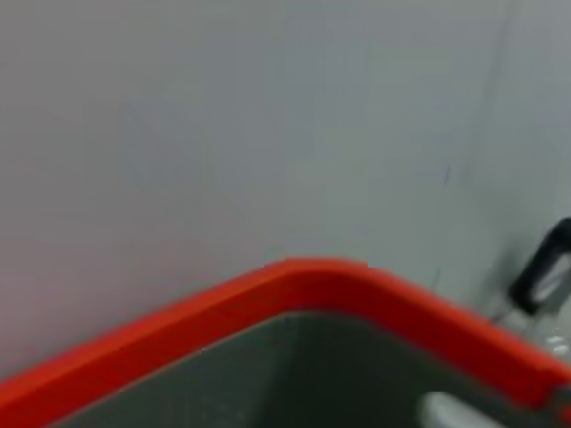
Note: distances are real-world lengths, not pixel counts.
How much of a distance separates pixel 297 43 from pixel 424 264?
0.212 metres

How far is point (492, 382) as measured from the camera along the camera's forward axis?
31.8 cm

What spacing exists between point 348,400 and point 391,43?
0.166m

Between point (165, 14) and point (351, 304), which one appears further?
point (351, 304)

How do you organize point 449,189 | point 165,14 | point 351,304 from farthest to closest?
1. point 449,189
2. point 351,304
3. point 165,14

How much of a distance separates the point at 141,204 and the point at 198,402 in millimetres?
91

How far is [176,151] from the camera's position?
1.002 feet

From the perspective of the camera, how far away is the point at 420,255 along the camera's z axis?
0.482m

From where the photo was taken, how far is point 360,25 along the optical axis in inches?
13.57

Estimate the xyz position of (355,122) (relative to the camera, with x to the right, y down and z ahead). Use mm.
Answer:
(33, -43, 372)

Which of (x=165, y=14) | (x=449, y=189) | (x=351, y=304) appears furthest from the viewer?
(x=449, y=189)

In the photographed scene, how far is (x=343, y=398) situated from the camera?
368 millimetres

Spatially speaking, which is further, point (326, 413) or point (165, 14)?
point (326, 413)

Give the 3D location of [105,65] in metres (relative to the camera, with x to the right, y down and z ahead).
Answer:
(-0.060, -0.050, 0.266)

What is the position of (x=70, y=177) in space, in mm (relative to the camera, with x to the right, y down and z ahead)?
(-75, -13, 278)

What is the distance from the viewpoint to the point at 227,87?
30.7 cm

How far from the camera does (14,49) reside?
0.242 m

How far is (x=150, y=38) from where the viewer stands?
0.273 meters

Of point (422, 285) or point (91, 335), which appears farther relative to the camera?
point (422, 285)

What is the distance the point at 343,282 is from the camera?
341 millimetres

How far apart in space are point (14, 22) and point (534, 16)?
304 millimetres

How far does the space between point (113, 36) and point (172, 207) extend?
0.079 metres

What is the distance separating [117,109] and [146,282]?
84 millimetres
